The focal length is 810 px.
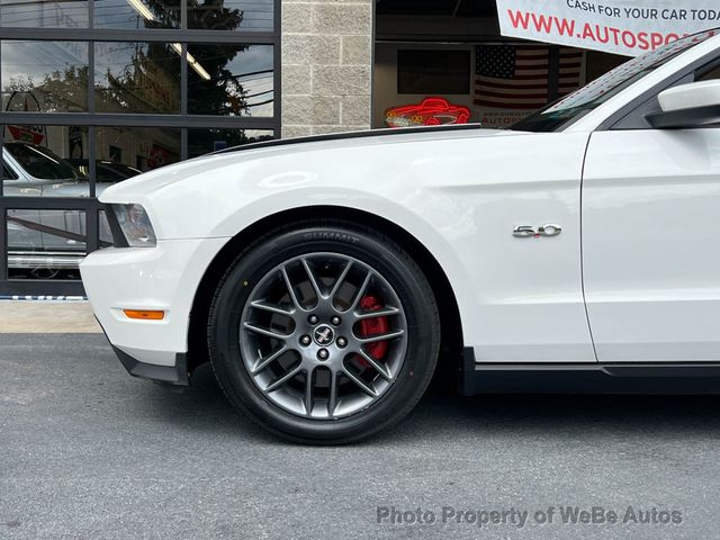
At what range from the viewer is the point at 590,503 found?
2570mm

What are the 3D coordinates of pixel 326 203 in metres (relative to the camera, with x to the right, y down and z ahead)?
(-0.12, -0.24, 2.94)

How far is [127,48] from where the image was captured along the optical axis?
6840 mm

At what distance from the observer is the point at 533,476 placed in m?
2.80

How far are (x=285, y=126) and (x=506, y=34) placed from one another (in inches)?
76.2

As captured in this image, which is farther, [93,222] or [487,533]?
[93,222]

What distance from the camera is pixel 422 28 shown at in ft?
37.8

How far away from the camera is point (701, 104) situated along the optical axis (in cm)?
275

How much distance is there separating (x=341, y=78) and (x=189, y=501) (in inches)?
187

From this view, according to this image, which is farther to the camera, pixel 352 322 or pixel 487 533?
pixel 352 322

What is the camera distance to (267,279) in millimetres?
2988

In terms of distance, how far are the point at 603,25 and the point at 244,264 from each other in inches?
182

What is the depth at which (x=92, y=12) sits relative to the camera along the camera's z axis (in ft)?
22.1

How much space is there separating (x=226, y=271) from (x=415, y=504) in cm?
109

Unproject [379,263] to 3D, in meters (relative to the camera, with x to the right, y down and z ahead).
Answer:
(0.07, -0.02, 2.96)

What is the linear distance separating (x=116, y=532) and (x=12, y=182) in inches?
204

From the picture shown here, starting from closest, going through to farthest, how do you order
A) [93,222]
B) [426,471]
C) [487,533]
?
[487,533], [426,471], [93,222]

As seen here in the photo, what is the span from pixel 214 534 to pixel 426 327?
1.08m

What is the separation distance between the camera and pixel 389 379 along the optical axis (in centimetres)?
301

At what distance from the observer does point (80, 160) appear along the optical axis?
683 cm

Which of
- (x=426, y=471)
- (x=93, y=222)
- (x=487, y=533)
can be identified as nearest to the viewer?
(x=487, y=533)

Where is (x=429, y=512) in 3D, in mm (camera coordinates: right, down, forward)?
(214, 751, 2504)

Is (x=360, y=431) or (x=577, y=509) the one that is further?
(x=360, y=431)
